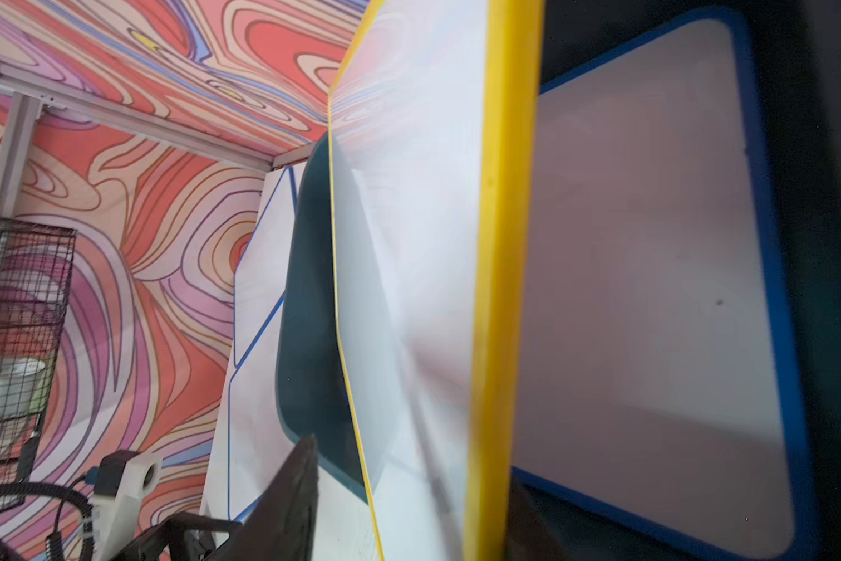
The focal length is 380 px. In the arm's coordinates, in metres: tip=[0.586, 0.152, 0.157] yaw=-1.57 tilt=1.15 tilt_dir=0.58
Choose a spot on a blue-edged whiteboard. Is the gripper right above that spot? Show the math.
Blue-edged whiteboard: pixel (663, 431)
Where the gripper would land: (618, 438)
Error right in the image ≈ 0.020 m
Error up in the image ≈ 0.003 m
Image right, in the arm's axes = (cos(yaw), sin(yaw)) = (cos(-1.57), sin(-1.57)) = (0.001, -1.000)
Image up, in the arm's axes = (-sin(yaw), cos(yaw)) = (1.000, 0.001)
Move = error right · image right + error up · image up = 0.020 · (0.001, -1.000) + 0.003 · (1.000, 0.001) = (0.003, -0.020) m
Target = tip + move = (0.586, 0.152) + (0.003, -0.020) = (0.589, 0.132) m
Distance to move = √(0.003² + (-0.020)²) = 0.02022 m
Lined up (within 0.02 m)? 0.02022 ≥ 0.02, so no
